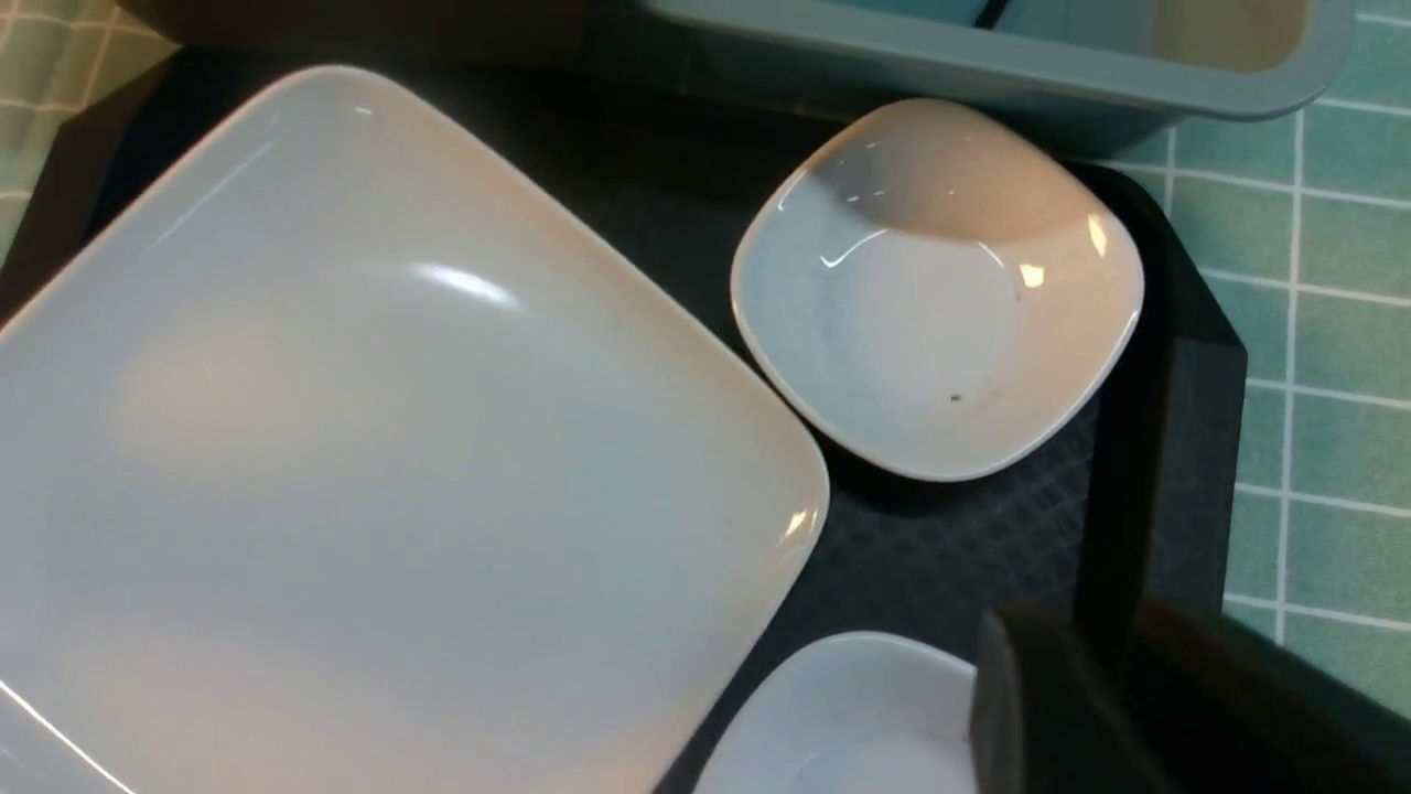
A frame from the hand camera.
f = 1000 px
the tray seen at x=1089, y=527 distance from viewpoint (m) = 0.346
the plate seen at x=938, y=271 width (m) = 0.125
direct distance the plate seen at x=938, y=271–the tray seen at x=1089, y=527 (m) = 0.105
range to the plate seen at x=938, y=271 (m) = 0.368
